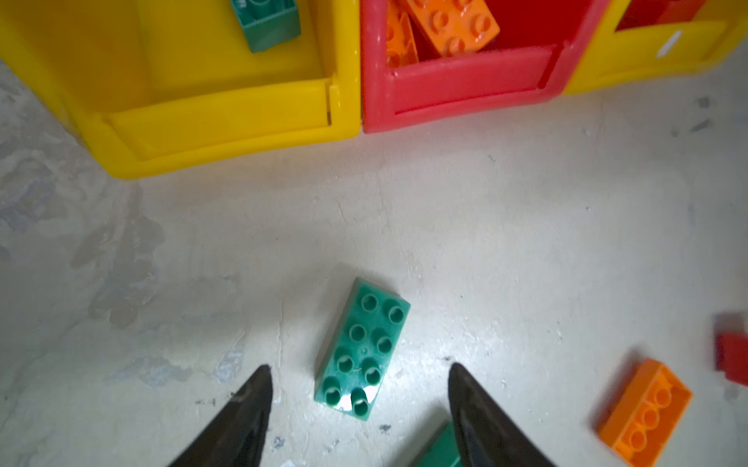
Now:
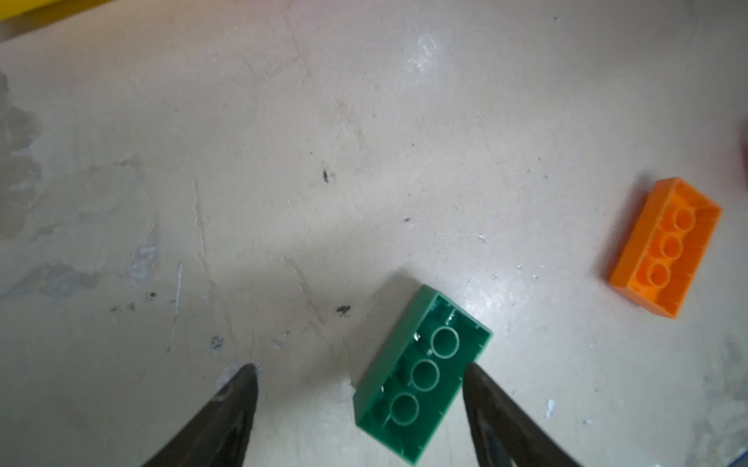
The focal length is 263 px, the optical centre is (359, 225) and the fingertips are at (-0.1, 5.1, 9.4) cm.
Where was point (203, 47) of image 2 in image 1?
[307, 190]
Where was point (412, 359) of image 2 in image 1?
out of view
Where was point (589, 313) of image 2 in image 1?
[578, 457]
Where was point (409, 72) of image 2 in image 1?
[467, 235]
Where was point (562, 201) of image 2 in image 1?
[570, 359]
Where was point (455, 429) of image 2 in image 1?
out of view
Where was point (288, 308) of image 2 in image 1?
[340, 421]
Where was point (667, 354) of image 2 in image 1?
out of view
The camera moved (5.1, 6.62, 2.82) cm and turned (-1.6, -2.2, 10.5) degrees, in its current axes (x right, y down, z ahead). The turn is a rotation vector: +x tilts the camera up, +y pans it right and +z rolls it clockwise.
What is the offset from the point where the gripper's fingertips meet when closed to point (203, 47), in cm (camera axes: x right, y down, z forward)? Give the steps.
Match in image 1: (307, 190)
Lens distortion: small
Corrected for the turn = (307, 190) rotated by (1.6, 2.2, -10.5) degrees = (311, 192)
Shift in y = 192 - 47 = 145 px
Pixels from centre = 192 - 225 = -33 px
Depth = (focal length · move down - pixels from centre · move ahead) / shift = (263 · 6.62 - (-33) · 2.82) / 145 = (1741.06 - (-93.06)) / 145 = 1834.12 / 145 = 12.6 cm
Right of the camera ≈ -7.5 cm
Down from the camera ≈ -8.0 cm
Offset = (right, down, depth) - fingertips = (-7.5, -8.0, 12.6) - (-0.1, 5.1, 9.4) = (-7.4, -13.1, 3.2) cm
Between the fingers? no
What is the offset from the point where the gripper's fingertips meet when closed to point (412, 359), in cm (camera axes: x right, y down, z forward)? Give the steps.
Match in image 1: out of view, so can't triangulate
Depth by eye ≈ 11.8 cm
Right of the camera ≈ 2.4 cm
Down from the camera ≈ 5.7 cm
Offset = (right, down, depth) - fingertips = (2.4, 5.7, 11.8) - (-0.1, 5.1, 9.4) = (2.5, 0.6, 2.4) cm
Between the fingers? no
